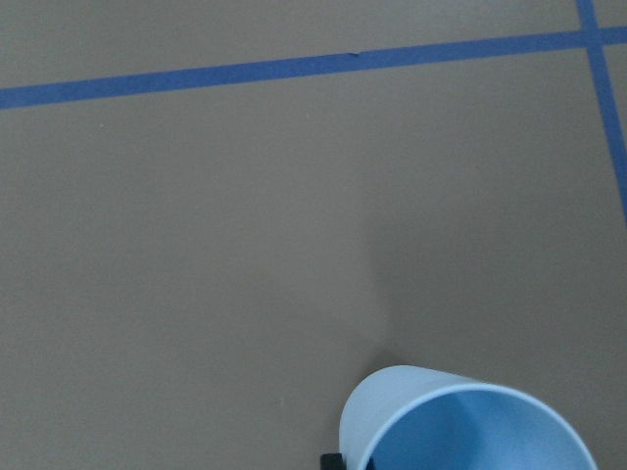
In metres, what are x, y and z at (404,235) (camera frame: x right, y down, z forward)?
(0.048, -0.001, 0.241)

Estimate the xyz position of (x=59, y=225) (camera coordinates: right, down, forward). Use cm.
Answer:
(-12.5, -0.6, 22.4)

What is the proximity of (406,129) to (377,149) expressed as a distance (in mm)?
19

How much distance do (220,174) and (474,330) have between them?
156 millimetres

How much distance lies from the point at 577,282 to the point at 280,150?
0.177 m

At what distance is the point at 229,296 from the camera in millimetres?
229

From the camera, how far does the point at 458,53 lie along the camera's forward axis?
25.3 cm

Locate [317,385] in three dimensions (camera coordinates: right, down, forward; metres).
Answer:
(0.002, 0.075, 0.230)

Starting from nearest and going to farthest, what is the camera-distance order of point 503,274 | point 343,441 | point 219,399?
point 343,441, point 219,399, point 503,274

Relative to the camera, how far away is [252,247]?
233mm

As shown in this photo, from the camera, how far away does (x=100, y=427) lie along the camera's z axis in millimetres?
218

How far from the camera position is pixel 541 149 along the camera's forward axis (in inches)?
9.97

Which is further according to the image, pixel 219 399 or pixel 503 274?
pixel 503 274

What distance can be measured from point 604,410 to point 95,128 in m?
0.306

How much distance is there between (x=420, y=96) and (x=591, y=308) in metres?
0.149

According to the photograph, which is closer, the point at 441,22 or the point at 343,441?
the point at 343,441

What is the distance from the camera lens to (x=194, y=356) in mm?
225

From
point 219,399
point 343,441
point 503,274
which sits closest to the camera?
point 343,441

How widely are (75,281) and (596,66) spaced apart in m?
0.307

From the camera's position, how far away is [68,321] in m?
0.221

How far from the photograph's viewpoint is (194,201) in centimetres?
23.2

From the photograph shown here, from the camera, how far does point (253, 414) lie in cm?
22.6

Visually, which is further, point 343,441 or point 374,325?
point 374,325
